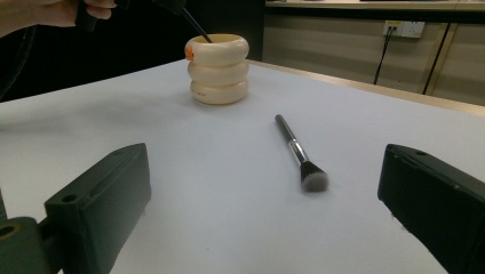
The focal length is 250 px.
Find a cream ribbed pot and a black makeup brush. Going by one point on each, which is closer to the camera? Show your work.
Cream ribbed pot: at (219, 71), depth ≈ 38.1 cm
Black makeup brush: at (294, 150), depth ≈ 28.1 cm
Comparison: 28.1 < 38.1
Answer: black makeup brush
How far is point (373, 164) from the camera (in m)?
0.265
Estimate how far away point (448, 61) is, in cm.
118.4
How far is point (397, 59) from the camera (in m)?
1.303
